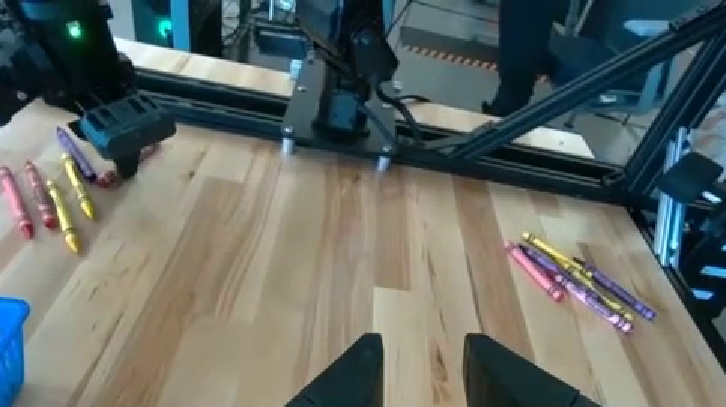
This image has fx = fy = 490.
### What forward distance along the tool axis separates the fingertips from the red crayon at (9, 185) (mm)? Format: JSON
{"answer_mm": 299}

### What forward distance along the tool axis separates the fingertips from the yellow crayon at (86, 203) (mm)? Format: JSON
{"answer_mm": 297}

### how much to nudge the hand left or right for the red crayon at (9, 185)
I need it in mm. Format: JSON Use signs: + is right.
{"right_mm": -319}

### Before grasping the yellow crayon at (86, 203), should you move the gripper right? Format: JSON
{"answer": false}

